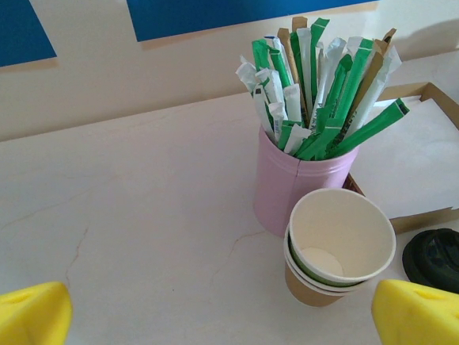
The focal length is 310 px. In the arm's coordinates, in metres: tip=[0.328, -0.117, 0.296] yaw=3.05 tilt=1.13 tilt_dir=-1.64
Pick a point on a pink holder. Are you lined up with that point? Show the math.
Pink holder: at (294, 185)
Where the gripper would land if it went straight down: below the image
Error right in the image ≈ 0.071 m
Error up in the image ≈ 0.165 m
Image right, in the arm's axes = (cos(yaw), sin(yaw)) = (cos(3.05), sin(3.05)) = (-0.996, 0.091)
Image up, in the arm's axes = (-sin(yaw), cos(yaw)) = (-0.091, -0.996)
Move = error right × image right + error up × image up = 0.071 × (-0.996, 0.091) + 0.165 × (-0.091, -0.996) = (-0.086, -0.158) m
Goal = tip + move = (0.328, -0.117) + (-0.086, -0.158) = (0.242, -0.275) m
Length of the move = √((-0.086)² + (-0.158)²) = 0.180 m
Lined up (within 0.02 m)? 0.180 ≥ 0.02, so no
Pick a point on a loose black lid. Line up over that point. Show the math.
Loose black lid: at (439, 259)
Where the gripper would land if it went straight down: below the image
Error right in the image ≈ 0.238 m
Error up in the image ≈ 0.119 m
Image right, in the arm's axes = (cos(yaw), sin(yaw)) = (cos(3.05), sin(3.05)) = (-0.996, 0.091)
Image up, in the arm's axes = (-sin(yaw), cos(yaw)) = (-0.091, -0.996)
Move = error right × image right + error up × image up = 0.238 × (-0.996, 0.091) + 0.119 × (-0.091, -0.996) = (-0.248, -0.097) m
Goal = tip + move = (0.328, -0.117) + (-0.248, -0.097) = (0.080, -0.214) m
Length of the move = √((-0.248)² + (-0.097)²) = 0.266 m
Already lined up (within 0.02 m)? 0.266 ≥ 0.02, so no
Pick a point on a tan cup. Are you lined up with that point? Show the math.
Tan cup: at (310, 292)
Where the gripper would land if it went straight down: below the image
Error right in the image ≈ 0.078 m
Error up in the image ≈ 0.072 m
Image right, in the arm's axes = (cos(yaw), sin(yaw)) = (cos(3.05), sin(3.05)) = (-0.996, 0.091)
Image up, in the arm's axes = (-sin(yaw), cos(yaw)) = (-0.091, -0.996)
Move = error right × image right + error up × image up = 0.078 × (-0.996, 0.091) + 0.072 × (-0.091, -0.996) = (-0.084, -0.065) m
Goal = tip + move = (0.328, -0.117) + (-0.084, -0.065) = (0.244, -0.182) m
Length of the move = √((-0.084)² + (-0.065)²) = 0.106 m
Lined up (within 0.02 m)? 0.106 ≥ 0.02, so no
